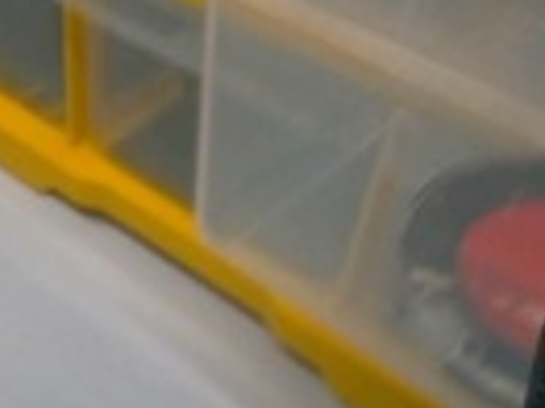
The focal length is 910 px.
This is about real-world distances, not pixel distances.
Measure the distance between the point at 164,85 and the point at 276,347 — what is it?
96mm

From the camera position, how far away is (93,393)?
0.291 metres

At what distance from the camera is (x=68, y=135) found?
1.125 ft

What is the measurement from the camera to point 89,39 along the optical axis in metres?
0.313

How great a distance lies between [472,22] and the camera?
19.8 cm

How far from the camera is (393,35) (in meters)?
0.208

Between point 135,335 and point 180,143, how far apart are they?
0.067 m

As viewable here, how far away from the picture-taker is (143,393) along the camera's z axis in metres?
0.294

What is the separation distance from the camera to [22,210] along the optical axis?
35.0 cm

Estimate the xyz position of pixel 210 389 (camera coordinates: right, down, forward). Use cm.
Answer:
(-2.0, 6.1, 29.9)

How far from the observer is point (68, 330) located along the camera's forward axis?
1.011 feet

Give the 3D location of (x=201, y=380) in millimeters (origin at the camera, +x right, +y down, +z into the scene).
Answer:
(-23, 58, 300)
